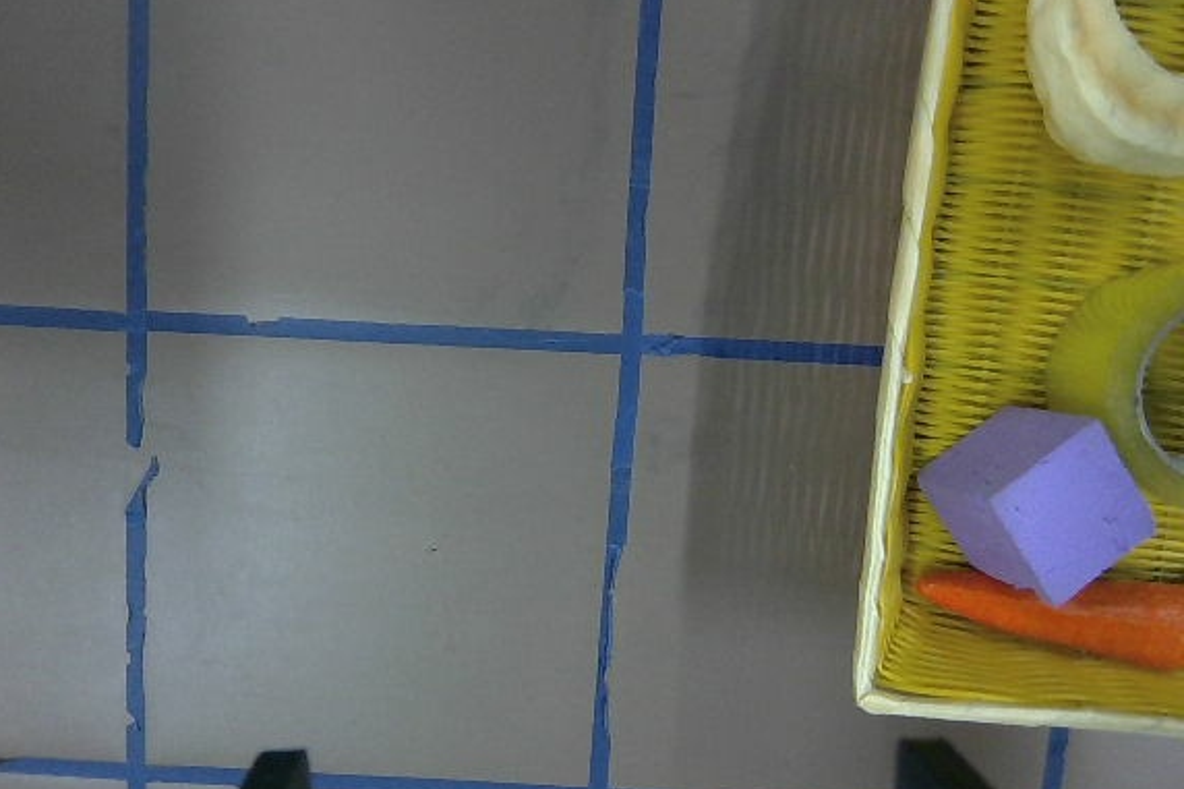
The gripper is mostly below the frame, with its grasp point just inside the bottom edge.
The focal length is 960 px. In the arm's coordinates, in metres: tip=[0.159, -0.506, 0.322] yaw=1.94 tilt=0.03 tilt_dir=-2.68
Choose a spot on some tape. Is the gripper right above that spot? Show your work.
Tape: at (1104, 351)
Spot straight below the gripper: (558, 491)
Error right in the picture ≈ 0.243 m
Error up in the picture ≈ 0.063 m
Picture right, in the arm's axes = (cos(yaw), sin(yaw)) = (cos(1.94), sin(1.94)) = (-0.361, 0.933)
Picture up, in the arm's axes = (-sin(yaw), cos(yaw)) = (-0.933, -0.361)
Move = error right · picture right + error up · picture up = 0.243 · (-0.361, 0.933) + 0.063 · (-0.933, -0.361) = (-0.147, 0.204) m
Goal = tip + move = (0.159, -0.506) + (-0.147, 0.204) = (0.012, -0.302) m
Distance to move = √((-0.147)² + 0.204²) = 0.251 m
Lined up (within 0.02 m)? 0.251 ≥ 0.02, so no
